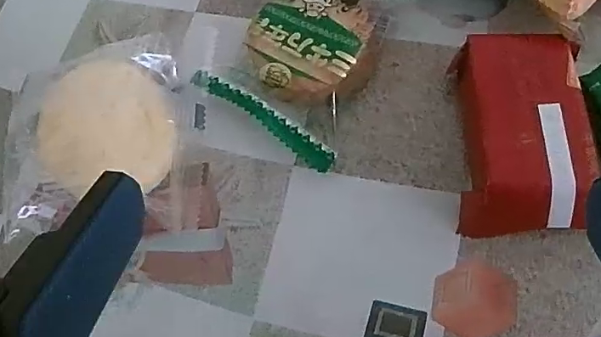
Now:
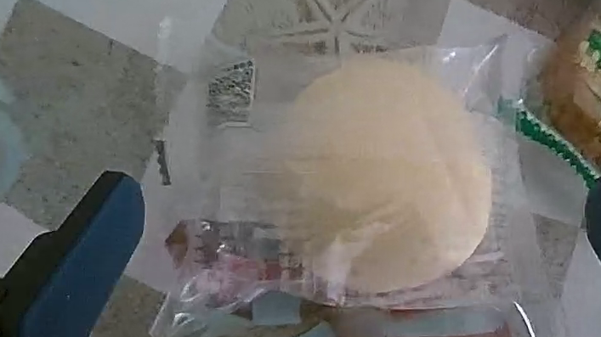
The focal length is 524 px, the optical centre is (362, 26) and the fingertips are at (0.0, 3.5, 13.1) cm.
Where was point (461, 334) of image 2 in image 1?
[192, 251]
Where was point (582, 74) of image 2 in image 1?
[250, 39]
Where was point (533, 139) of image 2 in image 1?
[221, 97]
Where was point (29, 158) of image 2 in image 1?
out of view
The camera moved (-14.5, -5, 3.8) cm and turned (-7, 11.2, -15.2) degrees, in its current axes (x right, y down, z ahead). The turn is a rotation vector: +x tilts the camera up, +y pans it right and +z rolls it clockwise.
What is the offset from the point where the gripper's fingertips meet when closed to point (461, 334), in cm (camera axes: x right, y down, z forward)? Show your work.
In image 1: (192, 251)
Lens distortion: too large to triangulate
Depth ≈ 13.1 cm
Right of the camera ≈ 2.9 cm
Down from the camera ≈ 8.9 cm
Offset = (right, down, depth) - fingertips = (2.9, 8.9, 13.1) - (0.0, 3.5, 13.1) = (2.9, 5.4, 0.0) cm
If I closed now, would that point be between the fingertips? no
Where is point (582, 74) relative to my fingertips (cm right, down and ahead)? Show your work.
In image 1: (250, 39)
Lens distortion: significant, but it mostly cancels in the depth
With the camera's turn undone = (250, 39) rotated by (7, -11.2, 15.2) degrees = (146, -72)
Parallax in x = 146 - 582 = -436 px
Pixels from centre = 146 - 362 = -216 px
Depth = (focal length × move right - pixels from centre × move ahead) / parallax = (524 × (-14.5) - (-216) × 3.8) / (-436) = (-7598 - (-820.8)) / (-436) = -6777.2 / (-436) = 15.5 cm
Right of the camera ≈ 7.0 cm
Down from the camera ≈ 1.5 cm
Offset = (right, down, depth) - fingertips = (7.0, 1.5, 15.5) - (0.0, 3.5, 13.1) = (7.0, -2.0, 2.4) cm
If I closed now, would that point be between the fingertips? no
